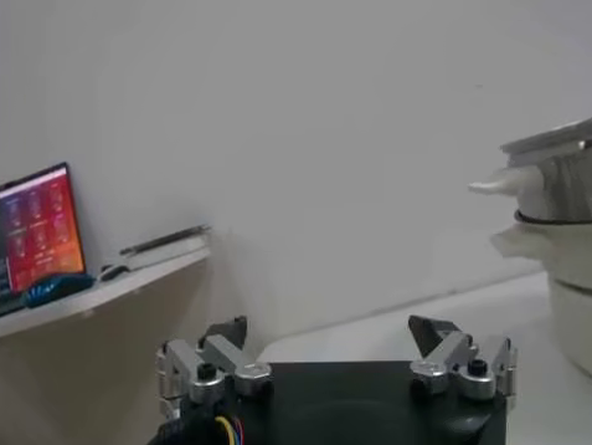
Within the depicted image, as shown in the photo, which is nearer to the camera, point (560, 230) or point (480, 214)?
point (560, 230)

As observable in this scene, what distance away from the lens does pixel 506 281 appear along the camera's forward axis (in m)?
0.687

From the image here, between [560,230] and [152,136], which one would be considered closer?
[560,230]

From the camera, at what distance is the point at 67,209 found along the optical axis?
74.9cm

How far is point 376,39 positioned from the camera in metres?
0.682

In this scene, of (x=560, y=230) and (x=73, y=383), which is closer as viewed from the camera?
(x=560, y=230)

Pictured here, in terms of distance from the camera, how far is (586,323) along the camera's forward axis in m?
0.324

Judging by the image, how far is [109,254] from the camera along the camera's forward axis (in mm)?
771

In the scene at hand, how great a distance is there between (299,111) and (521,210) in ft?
1.415

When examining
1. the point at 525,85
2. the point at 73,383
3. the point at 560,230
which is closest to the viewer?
the point at 560,230

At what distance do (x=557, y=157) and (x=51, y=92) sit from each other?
819 millimetres

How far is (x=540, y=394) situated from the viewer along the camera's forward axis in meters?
0.360

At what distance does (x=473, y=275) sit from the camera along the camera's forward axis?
693 millimetres

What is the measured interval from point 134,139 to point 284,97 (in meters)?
0.284

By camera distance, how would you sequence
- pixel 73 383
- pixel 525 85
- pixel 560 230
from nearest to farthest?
1. pixel 560 230
2. pixel 525 85
3. pixel 73 383

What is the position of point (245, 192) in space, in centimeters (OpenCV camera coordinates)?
(-9.0, -5.4, 73.1)

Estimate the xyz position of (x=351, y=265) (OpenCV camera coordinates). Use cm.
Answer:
(9.8, 7.5, 71.8)

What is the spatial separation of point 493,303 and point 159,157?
60.7cm

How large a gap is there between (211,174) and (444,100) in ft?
1.372

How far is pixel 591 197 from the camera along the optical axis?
28.8cm

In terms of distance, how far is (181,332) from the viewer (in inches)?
30.25

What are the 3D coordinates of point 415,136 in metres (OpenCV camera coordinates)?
(0.200, -0.144, 0.685)

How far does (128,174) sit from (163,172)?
0.221ft
